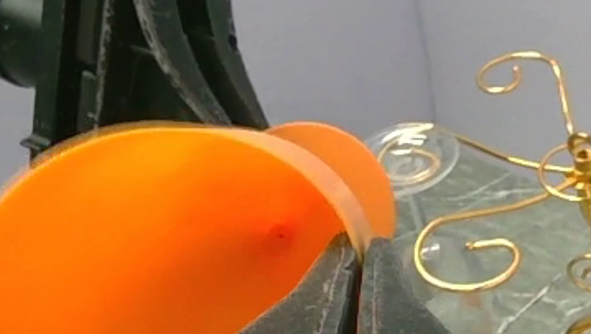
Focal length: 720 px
Would pixel (432, 97) be farther from the viewpoint than pixel (305, 41)?
Options: Yes | No
Yes
Pixel (552, 227) to pixel (552, 213), how far?
Options: 1.1 in | 0.5 in
1.1 in
Depth comparison between pixel (552, 213) and pixel (78, 173): which is farther?
Options: pixel (78, 173) | pixel (552, 213)
pixel (552, 213)
Determine whether pixel (153, 41) or pixel (552, 227) is closer to the camera.
Options: pixel (552, 227) | pixel (153, 41)
pixel (153, 41)
How far off is pixel (474, 28) from whoever took this picture?
Options: 18.7 in | 34.1 in
34.1 in
